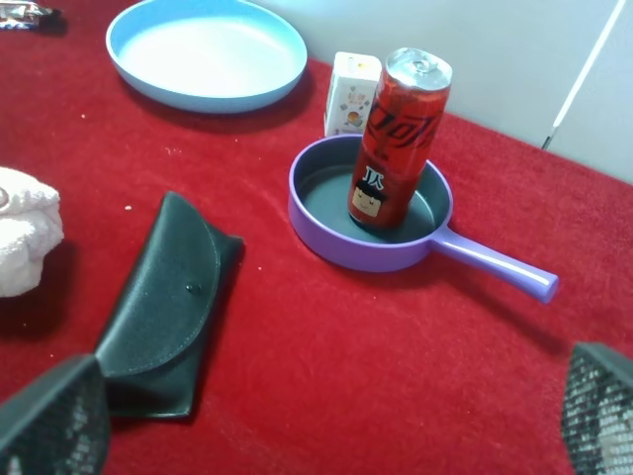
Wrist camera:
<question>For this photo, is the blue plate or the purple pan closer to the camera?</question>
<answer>purple pan</answer>
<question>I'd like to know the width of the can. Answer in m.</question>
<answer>0.052</answer>
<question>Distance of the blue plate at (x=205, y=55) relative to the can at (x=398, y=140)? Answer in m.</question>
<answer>0.325</answer>
